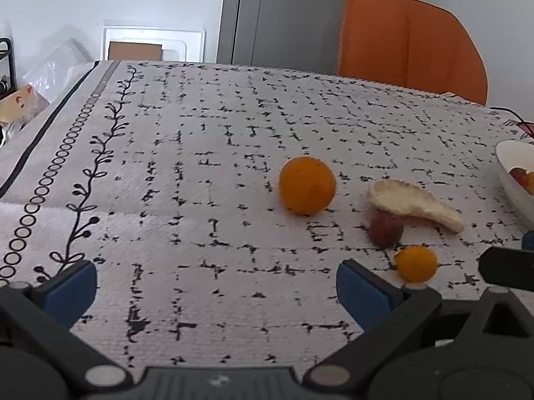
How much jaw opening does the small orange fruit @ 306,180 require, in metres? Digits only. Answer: 0.040
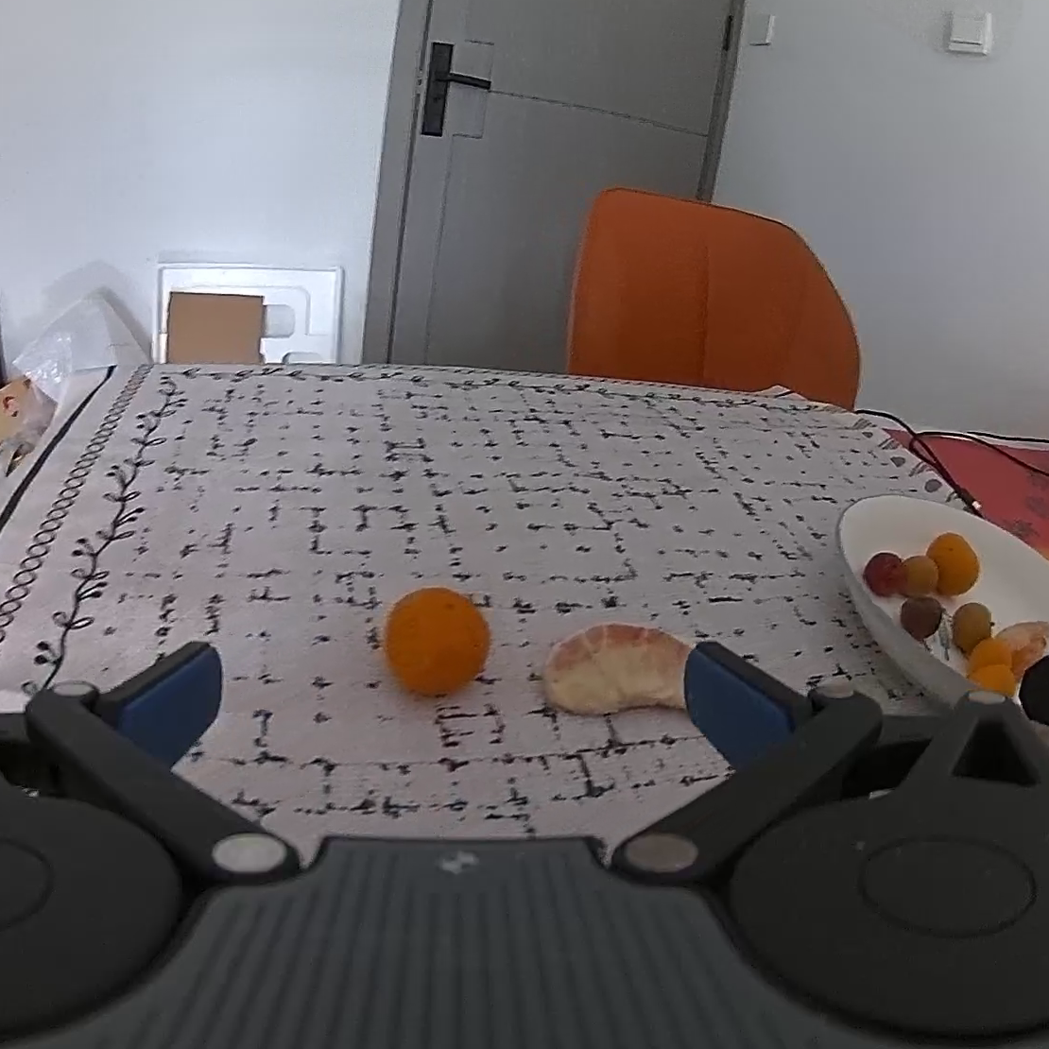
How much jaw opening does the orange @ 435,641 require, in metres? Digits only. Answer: 0.039
